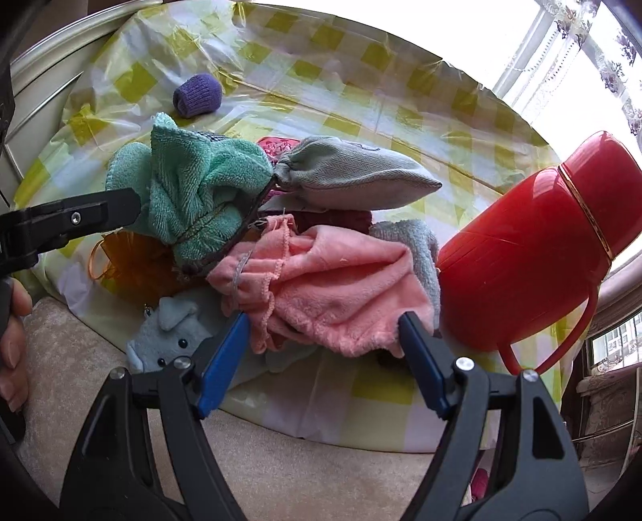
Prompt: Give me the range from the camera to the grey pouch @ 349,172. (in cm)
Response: 16

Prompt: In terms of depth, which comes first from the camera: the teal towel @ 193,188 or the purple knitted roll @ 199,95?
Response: teal towel

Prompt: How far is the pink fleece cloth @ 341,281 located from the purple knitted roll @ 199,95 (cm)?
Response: 32

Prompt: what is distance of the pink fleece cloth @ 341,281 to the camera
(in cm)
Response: 12

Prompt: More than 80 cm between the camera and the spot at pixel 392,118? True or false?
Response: False

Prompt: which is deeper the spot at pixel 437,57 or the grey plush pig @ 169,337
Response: spot at pixel 437,57

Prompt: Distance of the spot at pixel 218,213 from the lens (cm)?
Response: 13

